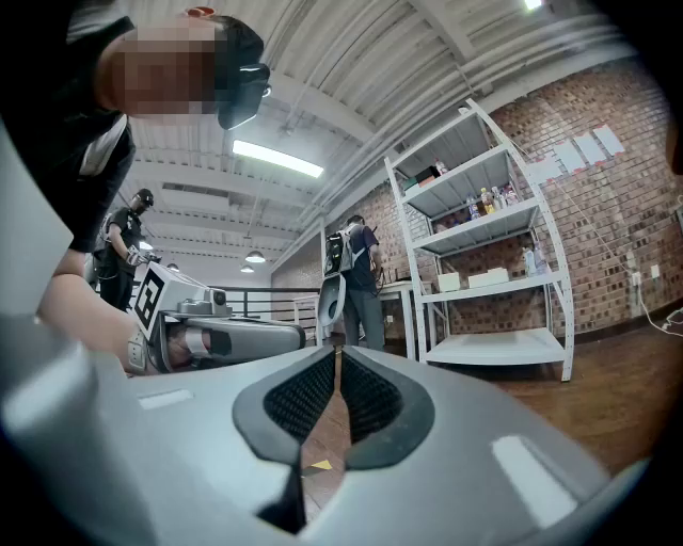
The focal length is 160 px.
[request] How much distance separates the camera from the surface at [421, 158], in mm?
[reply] About 1210 mm from the camera.
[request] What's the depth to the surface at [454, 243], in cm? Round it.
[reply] 119 cm from the camera.
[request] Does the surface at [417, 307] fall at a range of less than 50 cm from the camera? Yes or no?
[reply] no
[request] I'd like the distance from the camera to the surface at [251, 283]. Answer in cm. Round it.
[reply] Its depth is about 533 cm.
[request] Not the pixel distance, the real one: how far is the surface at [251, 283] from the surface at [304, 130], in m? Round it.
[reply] It comes to 5.12 m.
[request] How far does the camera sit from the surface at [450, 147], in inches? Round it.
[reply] The depth is 41 in.
